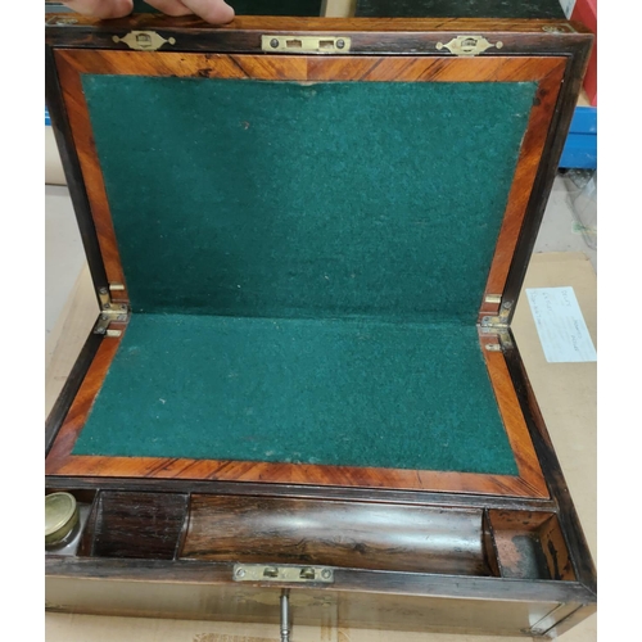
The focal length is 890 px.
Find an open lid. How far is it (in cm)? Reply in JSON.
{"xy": [313, 198], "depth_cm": 62.7}
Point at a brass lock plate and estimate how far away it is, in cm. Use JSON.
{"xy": [283, 573], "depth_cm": 53.8}
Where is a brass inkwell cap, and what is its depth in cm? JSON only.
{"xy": [59, 516], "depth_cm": 57.3}
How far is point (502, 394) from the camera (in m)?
0.639
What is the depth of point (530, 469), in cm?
59.9
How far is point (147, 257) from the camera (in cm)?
66.7
